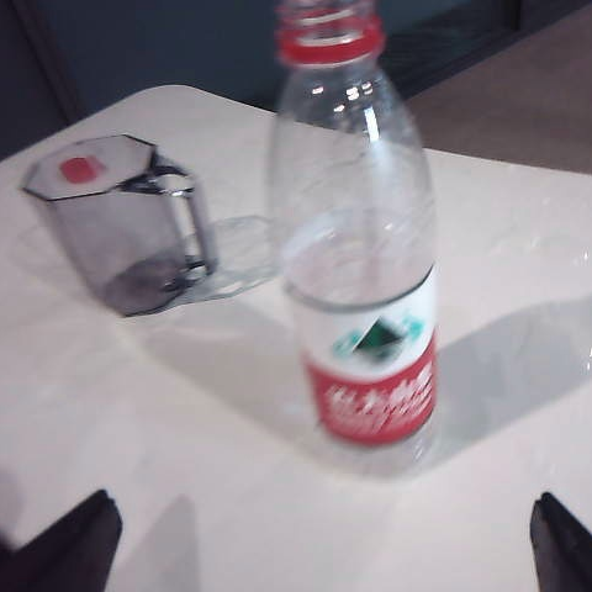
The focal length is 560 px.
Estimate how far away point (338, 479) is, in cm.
29.4
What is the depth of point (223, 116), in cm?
62.9
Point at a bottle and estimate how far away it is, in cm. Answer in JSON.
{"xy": [352, 210], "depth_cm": 18.9}
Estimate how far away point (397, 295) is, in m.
0.208
